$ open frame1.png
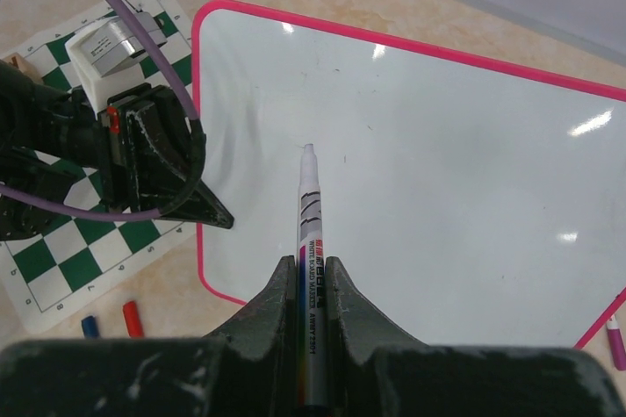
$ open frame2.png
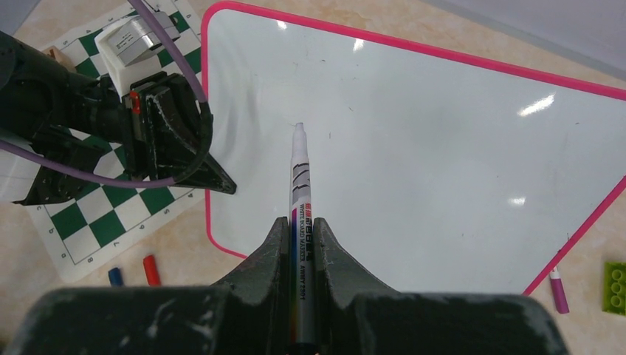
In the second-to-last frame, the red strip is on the right.
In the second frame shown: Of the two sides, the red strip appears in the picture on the right.
